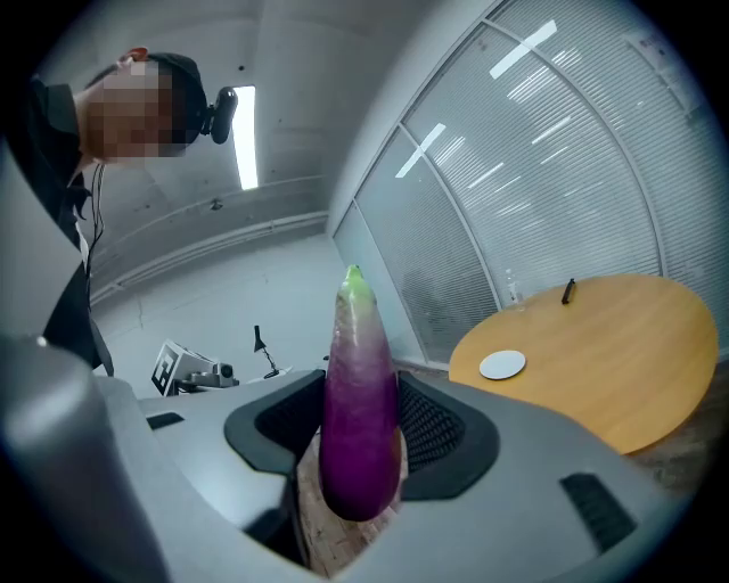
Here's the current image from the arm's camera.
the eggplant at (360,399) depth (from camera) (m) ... 0.08
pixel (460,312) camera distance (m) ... 1.42
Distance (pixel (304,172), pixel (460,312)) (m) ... 3.26
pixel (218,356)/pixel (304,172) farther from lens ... pixel (304,172)
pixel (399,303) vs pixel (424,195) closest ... pixel (424,195)
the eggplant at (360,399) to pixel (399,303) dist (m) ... 2.13
